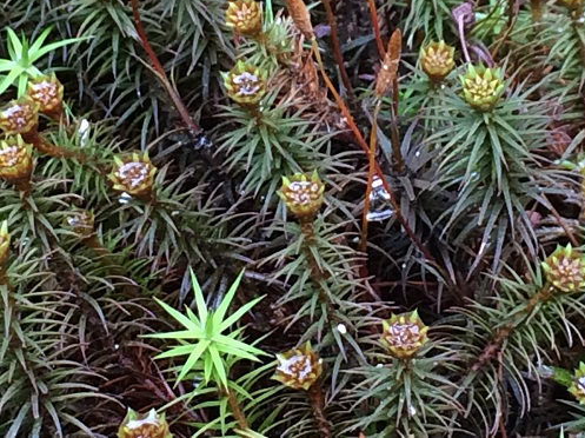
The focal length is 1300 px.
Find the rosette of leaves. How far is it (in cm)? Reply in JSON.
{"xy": [490, 163], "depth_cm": 16.1}
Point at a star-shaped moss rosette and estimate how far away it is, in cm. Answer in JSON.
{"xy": [133, 174], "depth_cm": 15.6}
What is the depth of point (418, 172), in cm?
17.1
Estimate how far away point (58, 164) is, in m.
0.17
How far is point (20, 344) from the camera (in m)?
0.15
